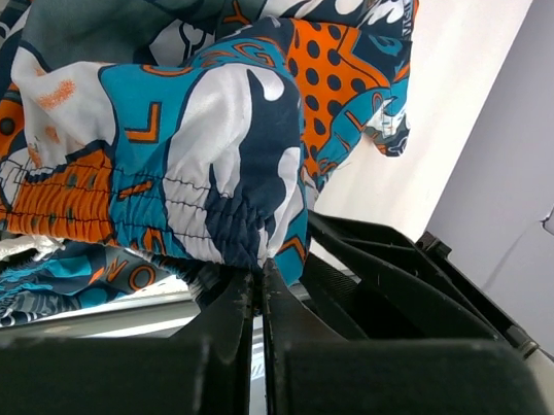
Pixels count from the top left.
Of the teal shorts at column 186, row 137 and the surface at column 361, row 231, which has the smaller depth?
Looking at the teal shorts at column 186, row 137 and the surface at column 361, row 231, what sits nearer the lens is the teal shorts at column 186, row 137.
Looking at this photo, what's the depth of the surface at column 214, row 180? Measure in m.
From where the picture was taken, the surface at column 214, row 180 is about 0.139 m away.
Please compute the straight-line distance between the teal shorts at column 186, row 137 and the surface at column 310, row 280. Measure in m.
A string stretched from the teal shorts at column 186, row 137 to the surface at column 310, row 280 would measure 0.118 m.
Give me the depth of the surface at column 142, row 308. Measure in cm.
From the lens, the surface at column 142, row 308 is about 35.9 cm away.
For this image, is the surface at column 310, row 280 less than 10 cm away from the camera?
No.
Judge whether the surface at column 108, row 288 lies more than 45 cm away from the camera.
No.
